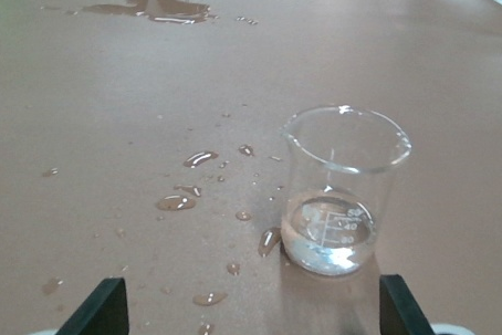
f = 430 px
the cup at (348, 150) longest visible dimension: 7 centimetres
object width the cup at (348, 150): 4 centimetres
